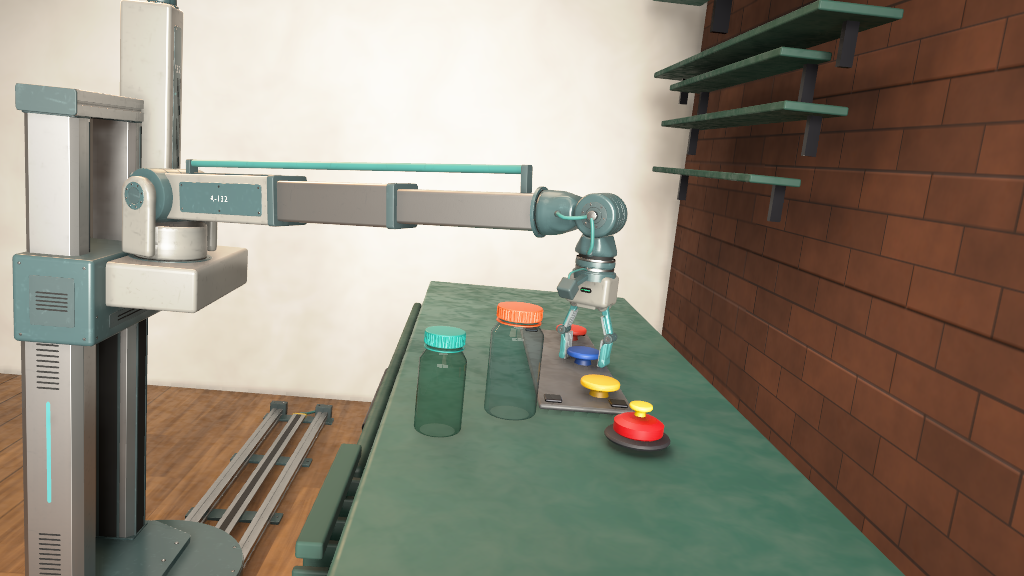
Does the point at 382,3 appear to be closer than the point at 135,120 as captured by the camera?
No

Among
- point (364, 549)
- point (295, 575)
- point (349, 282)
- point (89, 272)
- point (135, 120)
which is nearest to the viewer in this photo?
point (364, 549)

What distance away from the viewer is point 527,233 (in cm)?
350.6

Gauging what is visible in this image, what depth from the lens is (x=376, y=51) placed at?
3325mm

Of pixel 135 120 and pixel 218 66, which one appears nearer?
pixel 135 120

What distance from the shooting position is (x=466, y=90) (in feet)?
11.07

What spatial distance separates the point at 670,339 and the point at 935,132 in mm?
1961

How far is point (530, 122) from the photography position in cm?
341.4

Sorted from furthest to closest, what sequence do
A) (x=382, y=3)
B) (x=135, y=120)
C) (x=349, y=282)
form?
(x=349, y=282) > (x=382, y=3) > (x=135, y=120)

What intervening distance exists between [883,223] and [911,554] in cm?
74.7

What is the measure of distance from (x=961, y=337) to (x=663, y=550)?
1.11 meters

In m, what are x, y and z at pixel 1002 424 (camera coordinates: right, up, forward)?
(0.881, -0.245, 1.330)

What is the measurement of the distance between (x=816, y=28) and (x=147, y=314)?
66.97 inches

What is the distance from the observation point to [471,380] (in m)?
1.08

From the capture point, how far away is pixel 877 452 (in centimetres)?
171.1

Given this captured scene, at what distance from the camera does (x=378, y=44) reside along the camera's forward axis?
3320mm

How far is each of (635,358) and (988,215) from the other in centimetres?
74.9

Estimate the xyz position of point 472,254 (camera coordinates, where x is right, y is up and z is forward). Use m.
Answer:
(-0.187, 0.159, 3.512)

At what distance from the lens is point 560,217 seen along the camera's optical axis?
1146mm

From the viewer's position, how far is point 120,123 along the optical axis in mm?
1613

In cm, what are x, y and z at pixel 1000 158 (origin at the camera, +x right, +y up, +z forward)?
(92.0, 24.4, 139.5)

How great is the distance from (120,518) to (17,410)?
1750mm
